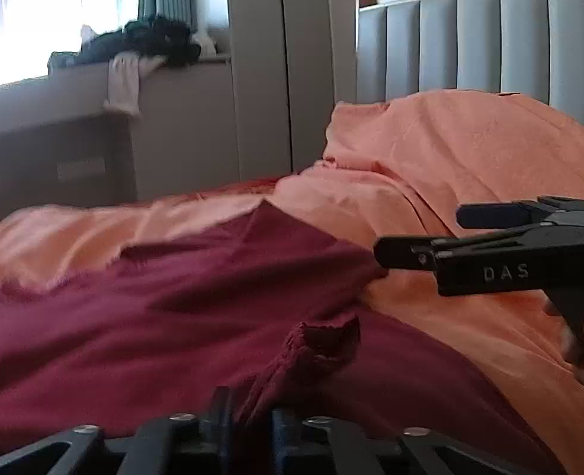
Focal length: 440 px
The grey padded headboard at (544,52) and the orange bed cover at (473,153) are 0.6 metres apart.
The camera sees the grey padded headboard at (544,52) at a depth of 1.0 metres.
Comparing the surface at (350,131) with the orange bed cover at (473,153), the nearer to the camera is the orange bed cover at (473,153).
The 3D distance between the surface at (119,181) and the surface at (506,350) comes to 2.1 metres.
Of the pair the surface at (96,66) and the surface at (29,21), the one farther out is the surface at (29,21).
Of the surface at (119,181) and the surface at (506,350), the shallower in depth is the surface at (506,350).
Along the camera's viewing axis, the surface at (326,35) is 2.1 metres out.
Judging by eye, the surface at (50,34) is 2.1 metres from the camera.
